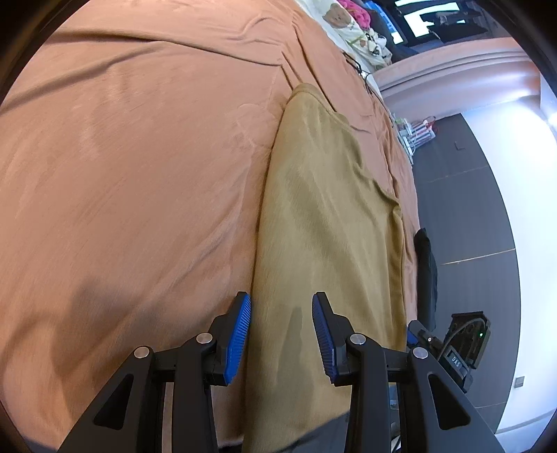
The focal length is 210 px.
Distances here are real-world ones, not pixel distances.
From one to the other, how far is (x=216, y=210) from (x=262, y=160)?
0.062 m

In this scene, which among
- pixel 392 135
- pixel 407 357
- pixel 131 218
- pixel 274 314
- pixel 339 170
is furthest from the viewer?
pixel 392 135

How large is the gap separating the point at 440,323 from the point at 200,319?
159.0 centimetres

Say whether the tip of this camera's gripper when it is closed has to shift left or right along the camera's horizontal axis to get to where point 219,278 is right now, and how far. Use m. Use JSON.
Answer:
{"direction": "left", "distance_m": 0.033}

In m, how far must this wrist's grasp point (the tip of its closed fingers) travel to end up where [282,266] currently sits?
0.019

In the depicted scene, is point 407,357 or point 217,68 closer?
point 407,357

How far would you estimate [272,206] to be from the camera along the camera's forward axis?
5.65 inches

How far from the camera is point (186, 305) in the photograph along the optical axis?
97mm

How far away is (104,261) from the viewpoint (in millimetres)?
71

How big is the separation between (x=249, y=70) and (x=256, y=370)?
268 millimetres

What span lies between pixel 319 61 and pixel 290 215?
413mm

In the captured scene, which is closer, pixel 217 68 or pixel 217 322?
pixel 217 322

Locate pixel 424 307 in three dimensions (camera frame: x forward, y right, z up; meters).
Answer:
(0.480, 0.406, -0.187)

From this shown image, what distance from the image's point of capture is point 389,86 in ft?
3.757

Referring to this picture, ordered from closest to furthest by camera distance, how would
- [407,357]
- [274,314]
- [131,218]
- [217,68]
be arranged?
1. [407,357]
2. [131,218]
3. [274,314]
4. [217,68]

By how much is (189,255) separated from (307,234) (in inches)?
3.31

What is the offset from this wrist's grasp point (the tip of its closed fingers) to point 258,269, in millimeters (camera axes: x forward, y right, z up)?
(0, -13, 17)

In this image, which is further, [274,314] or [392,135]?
[392,135]

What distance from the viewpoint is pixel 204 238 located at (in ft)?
0.367

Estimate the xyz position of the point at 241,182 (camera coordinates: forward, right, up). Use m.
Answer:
(0.138, -0.026, 0.039)

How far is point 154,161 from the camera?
0.096 meters

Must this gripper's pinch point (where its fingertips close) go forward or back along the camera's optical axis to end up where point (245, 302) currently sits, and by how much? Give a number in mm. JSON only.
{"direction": "back", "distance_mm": 26}

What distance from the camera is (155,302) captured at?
0.086 metres

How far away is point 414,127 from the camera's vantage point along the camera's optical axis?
1367mm

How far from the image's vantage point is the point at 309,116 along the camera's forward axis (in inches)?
7.49

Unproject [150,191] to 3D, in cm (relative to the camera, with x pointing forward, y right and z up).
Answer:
(9.3, -6.6, 2.5)

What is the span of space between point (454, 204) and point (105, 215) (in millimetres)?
1811
